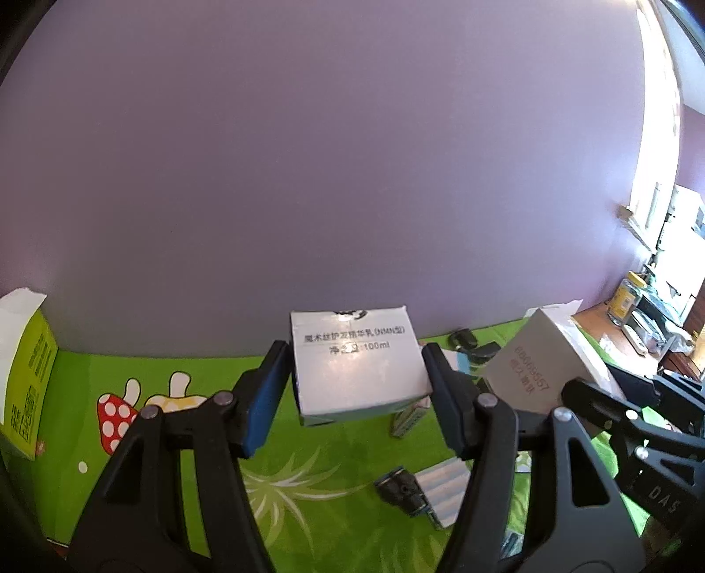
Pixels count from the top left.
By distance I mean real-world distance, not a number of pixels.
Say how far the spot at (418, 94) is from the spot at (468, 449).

~7.5 inches

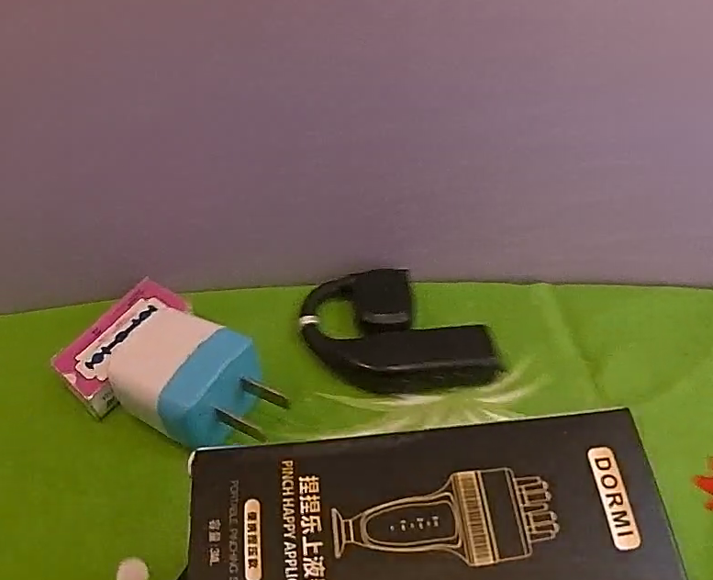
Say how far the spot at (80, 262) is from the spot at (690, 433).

~8.6 inches

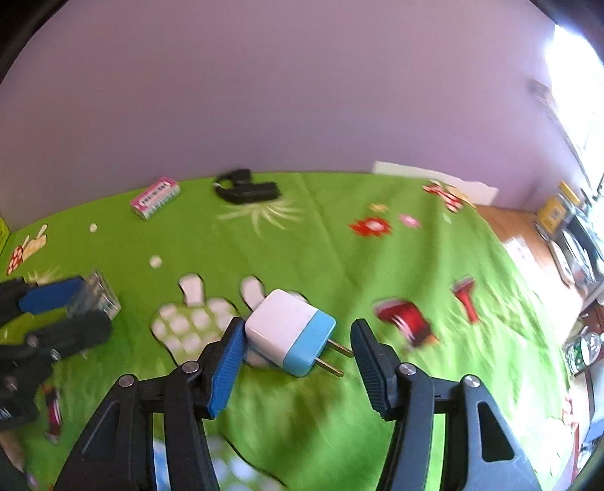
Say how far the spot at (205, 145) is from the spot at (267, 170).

~2.8 inches

